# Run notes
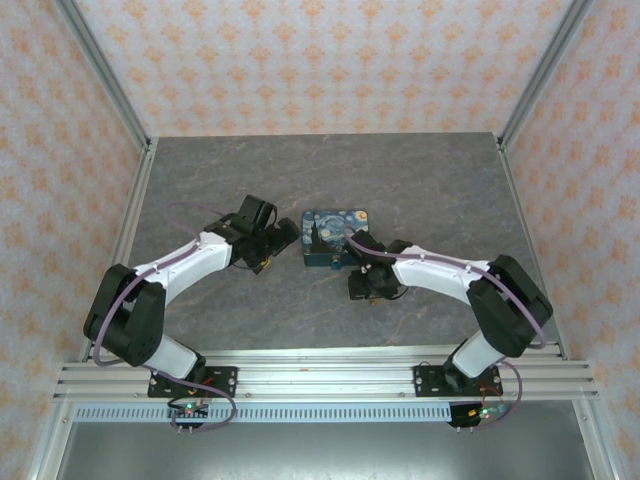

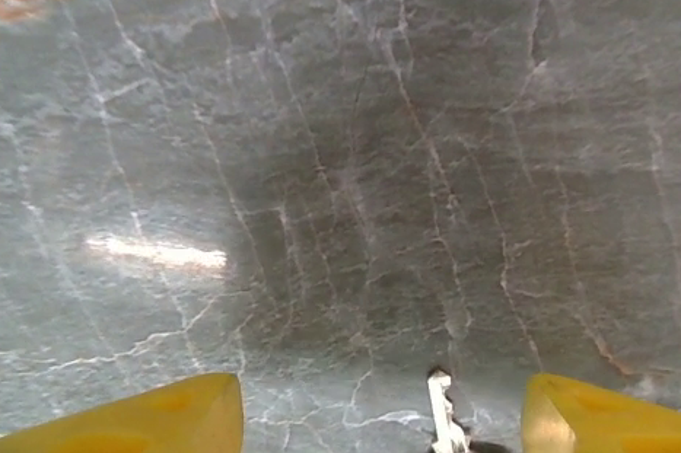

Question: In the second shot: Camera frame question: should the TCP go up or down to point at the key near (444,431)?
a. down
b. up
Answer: a. down

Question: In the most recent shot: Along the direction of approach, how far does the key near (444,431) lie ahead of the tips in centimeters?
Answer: 0.7 centimetres

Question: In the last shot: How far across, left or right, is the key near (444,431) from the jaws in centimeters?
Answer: right 1.1 centimetres

